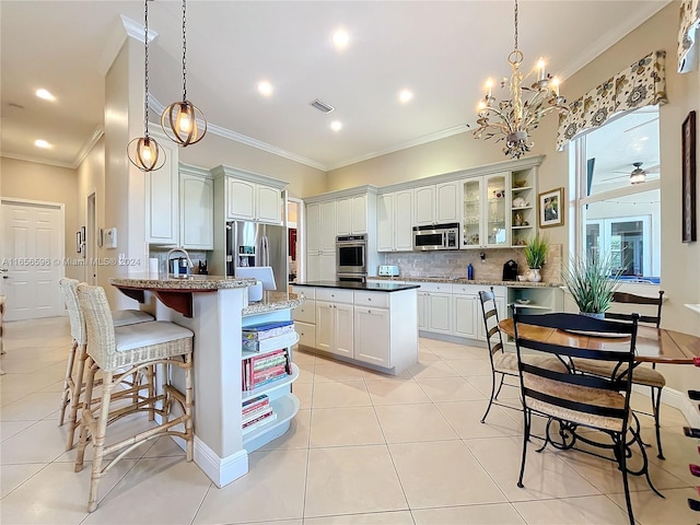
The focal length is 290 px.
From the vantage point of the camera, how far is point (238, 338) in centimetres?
155

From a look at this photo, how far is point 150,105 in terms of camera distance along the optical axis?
3.66 metres

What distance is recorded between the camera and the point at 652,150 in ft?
8.26

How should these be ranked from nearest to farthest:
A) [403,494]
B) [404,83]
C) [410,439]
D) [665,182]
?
[403,494] → [410,439] → [665,182] → [404,83]

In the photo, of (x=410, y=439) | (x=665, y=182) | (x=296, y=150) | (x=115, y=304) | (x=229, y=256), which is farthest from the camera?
(x=296, y=150)

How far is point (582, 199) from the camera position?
3215 millimetres

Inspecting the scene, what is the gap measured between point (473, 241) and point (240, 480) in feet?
13.0

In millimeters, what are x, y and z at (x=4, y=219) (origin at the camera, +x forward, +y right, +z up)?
(5266, -6297, 788)

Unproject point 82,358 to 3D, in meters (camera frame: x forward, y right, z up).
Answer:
(1.75, -1.62, -0.58)

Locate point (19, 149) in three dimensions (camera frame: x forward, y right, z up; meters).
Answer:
(5.14, -5.89, 2.02)

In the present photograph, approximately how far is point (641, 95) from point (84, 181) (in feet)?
26.2

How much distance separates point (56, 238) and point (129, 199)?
201 inches

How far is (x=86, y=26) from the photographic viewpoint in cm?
256

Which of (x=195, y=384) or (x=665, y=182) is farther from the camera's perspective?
(x=665, y=182)

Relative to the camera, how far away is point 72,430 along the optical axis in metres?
1.76

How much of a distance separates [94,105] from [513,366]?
5.67m

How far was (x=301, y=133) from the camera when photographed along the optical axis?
4852mm

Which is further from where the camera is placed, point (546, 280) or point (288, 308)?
point (546, 280)

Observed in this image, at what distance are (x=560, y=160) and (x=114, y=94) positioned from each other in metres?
4.87

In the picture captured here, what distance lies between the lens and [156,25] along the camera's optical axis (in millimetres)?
2572

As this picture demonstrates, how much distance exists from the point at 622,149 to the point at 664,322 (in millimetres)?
1672

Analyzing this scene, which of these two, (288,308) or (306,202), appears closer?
(288,308)

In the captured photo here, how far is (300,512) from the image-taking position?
1.35 metres
